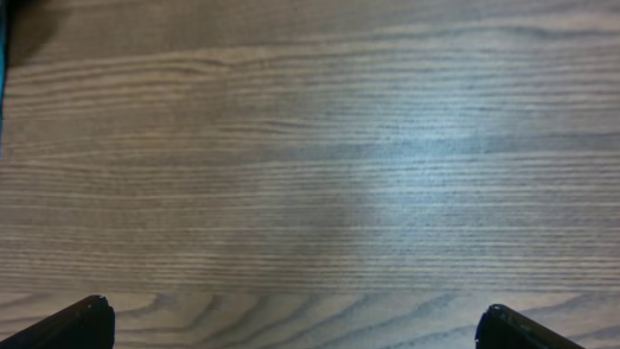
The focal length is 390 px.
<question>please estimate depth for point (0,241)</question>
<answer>260 millimeters</answer>
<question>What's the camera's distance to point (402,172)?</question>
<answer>234 millimeters</answer>
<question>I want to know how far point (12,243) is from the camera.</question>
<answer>259 millimeters</answer>
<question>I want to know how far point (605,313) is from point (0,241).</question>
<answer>385 millimeters</answer>
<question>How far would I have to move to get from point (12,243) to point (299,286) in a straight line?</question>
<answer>203 millimeters</answer>
